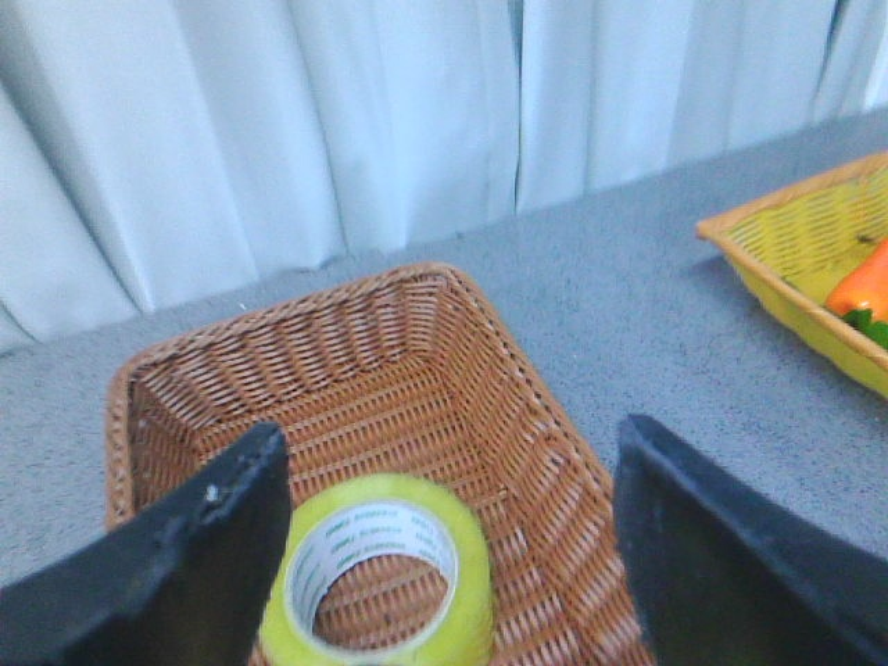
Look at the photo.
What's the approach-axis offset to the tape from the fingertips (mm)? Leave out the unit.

191

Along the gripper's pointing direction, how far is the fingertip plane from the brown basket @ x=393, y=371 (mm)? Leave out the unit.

338

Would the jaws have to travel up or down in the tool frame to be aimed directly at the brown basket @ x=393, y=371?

down

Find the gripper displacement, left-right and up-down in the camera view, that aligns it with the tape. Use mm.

39 left, 152 down

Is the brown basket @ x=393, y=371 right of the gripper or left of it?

left

